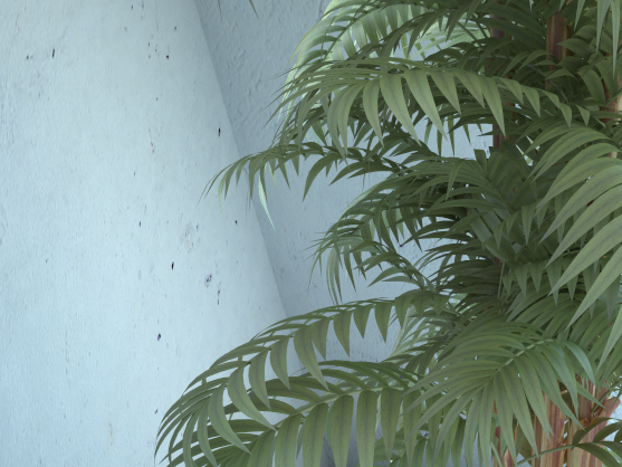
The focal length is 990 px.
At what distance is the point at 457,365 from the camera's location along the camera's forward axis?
0.84m

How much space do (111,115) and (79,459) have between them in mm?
709

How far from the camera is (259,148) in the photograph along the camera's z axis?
256cm

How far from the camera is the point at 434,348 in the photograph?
45.3 inches

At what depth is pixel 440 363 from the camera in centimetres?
86

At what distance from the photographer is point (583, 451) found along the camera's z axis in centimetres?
111

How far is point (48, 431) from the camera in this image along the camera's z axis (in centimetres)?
199

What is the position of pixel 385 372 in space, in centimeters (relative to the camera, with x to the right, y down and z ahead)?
(7, 14, 99)

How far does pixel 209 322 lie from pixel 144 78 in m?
0.67

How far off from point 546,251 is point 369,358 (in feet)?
6.18

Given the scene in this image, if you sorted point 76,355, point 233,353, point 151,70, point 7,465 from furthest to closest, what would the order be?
1. point 151,70
2. point 76,355
3. point 7,465
4. point 233,353

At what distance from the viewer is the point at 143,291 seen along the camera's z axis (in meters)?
2.25

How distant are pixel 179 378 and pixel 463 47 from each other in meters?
1.51

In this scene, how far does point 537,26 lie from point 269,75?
133 cm

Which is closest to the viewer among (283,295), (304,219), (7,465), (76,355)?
(7,465)

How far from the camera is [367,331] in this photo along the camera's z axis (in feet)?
9.32

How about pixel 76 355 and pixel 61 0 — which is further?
pixel 76 355

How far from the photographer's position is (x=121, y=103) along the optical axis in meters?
2.11

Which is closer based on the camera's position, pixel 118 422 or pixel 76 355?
pixel 76 355

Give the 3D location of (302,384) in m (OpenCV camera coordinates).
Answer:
(-0.01, 0.14, 0.94)

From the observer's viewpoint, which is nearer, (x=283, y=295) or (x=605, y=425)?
(x=605, y=425)

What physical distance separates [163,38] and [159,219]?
411 millimetres

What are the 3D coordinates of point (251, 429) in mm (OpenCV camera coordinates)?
(-52, 173, 897)
